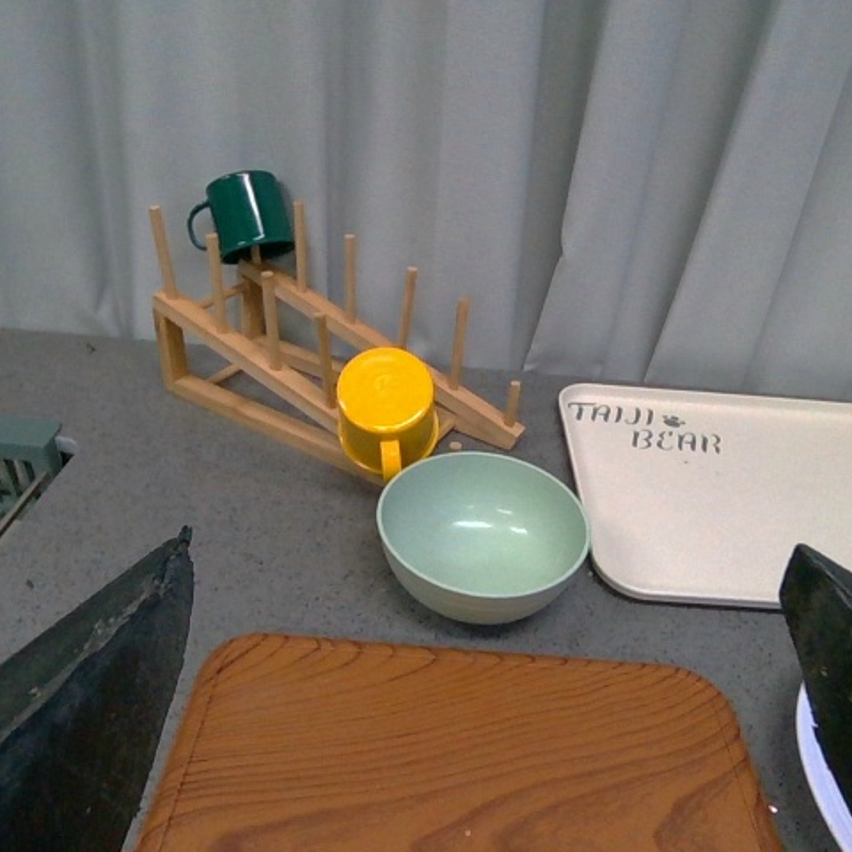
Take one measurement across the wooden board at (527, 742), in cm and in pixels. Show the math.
True size ≈ 30.7 cm
Opposite edges: (174, 742), (744, 742)
Apparent size = 744 - 174 = 570 px
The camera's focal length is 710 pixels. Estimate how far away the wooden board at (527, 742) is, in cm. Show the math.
Distance from the camera = focal length · true size / apparent size = 710 · 30.7 / 570 = 38.2 cm
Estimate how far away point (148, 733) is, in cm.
8.7
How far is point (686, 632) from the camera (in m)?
0.465
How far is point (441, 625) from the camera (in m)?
0.458
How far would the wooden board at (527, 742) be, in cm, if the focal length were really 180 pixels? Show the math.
Distance from the camera = focal length · true size / apparent size = 180 · 30.7 / 570 = 9.7 cm
